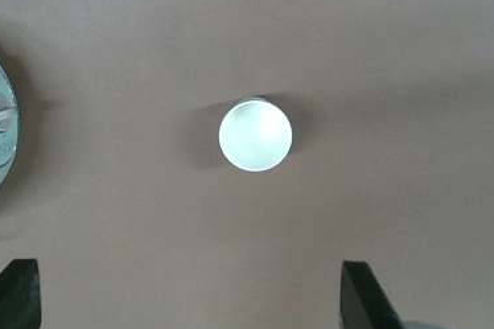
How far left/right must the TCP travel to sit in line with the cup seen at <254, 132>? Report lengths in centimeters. Right 4.5 centimeters
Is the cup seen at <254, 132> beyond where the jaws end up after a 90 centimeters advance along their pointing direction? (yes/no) No
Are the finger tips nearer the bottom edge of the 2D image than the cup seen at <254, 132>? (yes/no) Yes
